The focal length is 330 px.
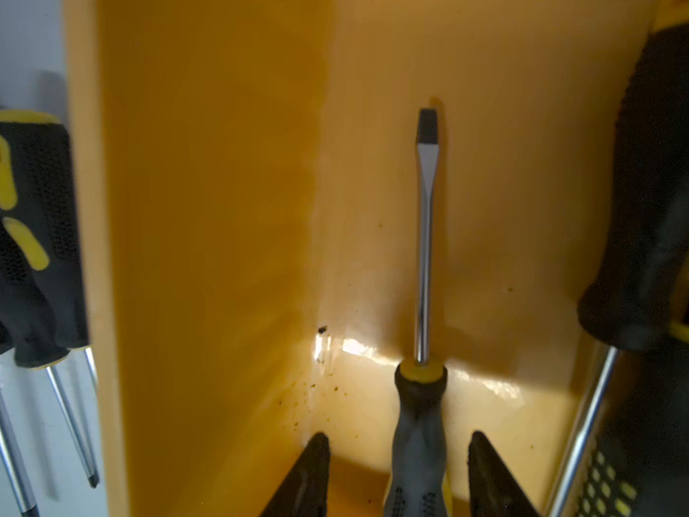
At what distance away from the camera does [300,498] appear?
2.92 inches

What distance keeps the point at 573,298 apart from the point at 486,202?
40 millimetres

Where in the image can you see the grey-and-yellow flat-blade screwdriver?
(424, 275)

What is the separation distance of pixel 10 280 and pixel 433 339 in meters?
0.157

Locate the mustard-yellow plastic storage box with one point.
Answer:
[208,225]

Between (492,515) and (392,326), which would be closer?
(492,515)

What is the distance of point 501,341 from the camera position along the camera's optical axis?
104mm

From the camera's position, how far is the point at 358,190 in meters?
0.107

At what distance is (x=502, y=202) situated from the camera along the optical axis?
94 mm

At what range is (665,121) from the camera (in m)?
0.064

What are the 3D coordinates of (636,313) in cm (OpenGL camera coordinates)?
(7.7, -1.3, -7.6)

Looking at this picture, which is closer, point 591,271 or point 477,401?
point 591,271

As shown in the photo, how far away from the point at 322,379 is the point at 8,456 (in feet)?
0.604

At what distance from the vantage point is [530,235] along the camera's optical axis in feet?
0.307

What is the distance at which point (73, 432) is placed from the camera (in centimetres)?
18.4

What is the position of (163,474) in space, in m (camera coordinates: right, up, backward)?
(-0.038, -0.043, -0.077)

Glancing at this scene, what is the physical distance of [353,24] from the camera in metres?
0.095

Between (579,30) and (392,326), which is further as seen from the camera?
(392,326)

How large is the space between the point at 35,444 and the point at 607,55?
0.294 meters
